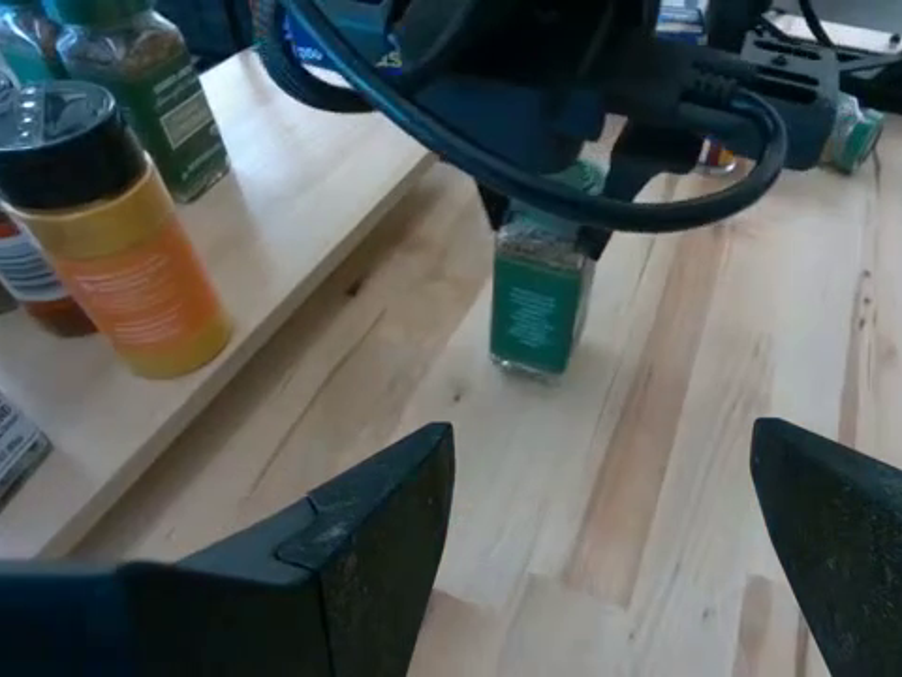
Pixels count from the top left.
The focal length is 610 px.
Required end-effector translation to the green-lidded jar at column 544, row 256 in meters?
left 0.010 metres, then up 0.001 metres, then forward 0.163 metres
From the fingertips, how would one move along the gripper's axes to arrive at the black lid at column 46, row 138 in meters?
left 0.161 metres, then up 0.051 metres, then forward 0.096 metres
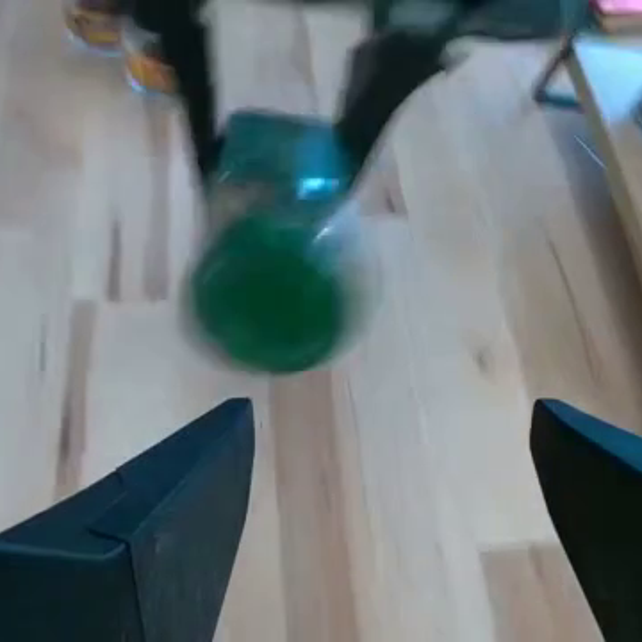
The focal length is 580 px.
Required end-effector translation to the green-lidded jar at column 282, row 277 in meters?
left 0.026 metres, then up 0.013 metres, then forward 0.054 metres
